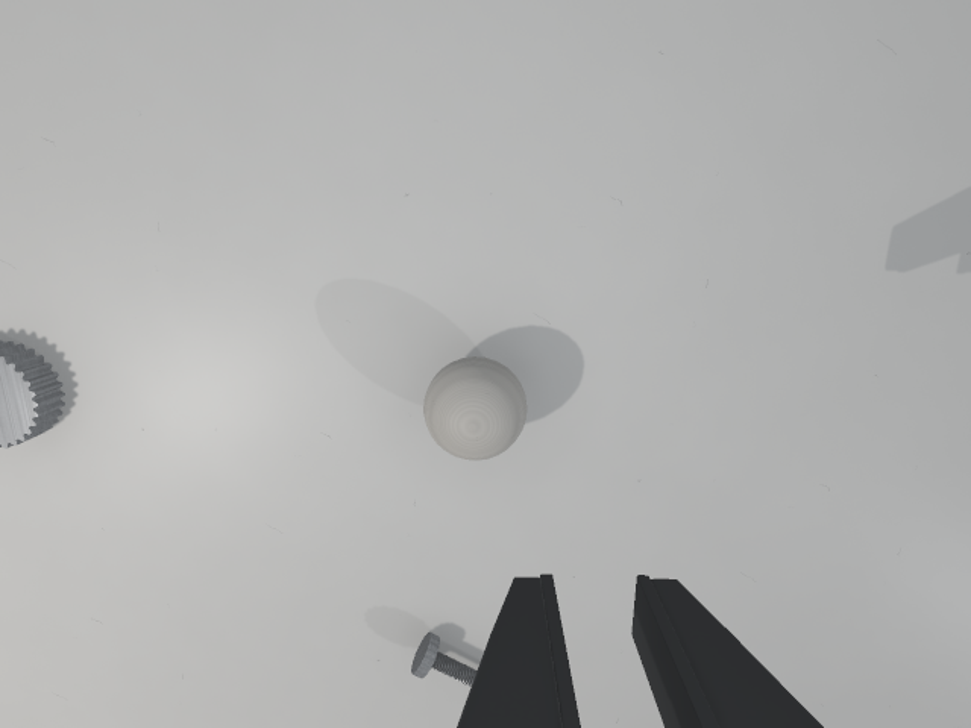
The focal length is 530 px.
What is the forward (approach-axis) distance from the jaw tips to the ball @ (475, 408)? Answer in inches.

roughly 3.7 inches

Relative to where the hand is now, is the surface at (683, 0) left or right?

right

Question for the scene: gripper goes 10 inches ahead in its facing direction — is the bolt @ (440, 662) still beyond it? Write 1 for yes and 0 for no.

0

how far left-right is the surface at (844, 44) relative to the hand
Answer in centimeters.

right: 11.0 centimeters

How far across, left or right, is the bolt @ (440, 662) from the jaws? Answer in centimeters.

left: 4.2 centimeters

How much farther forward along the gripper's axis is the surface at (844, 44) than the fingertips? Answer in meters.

roughly 0.131 meters

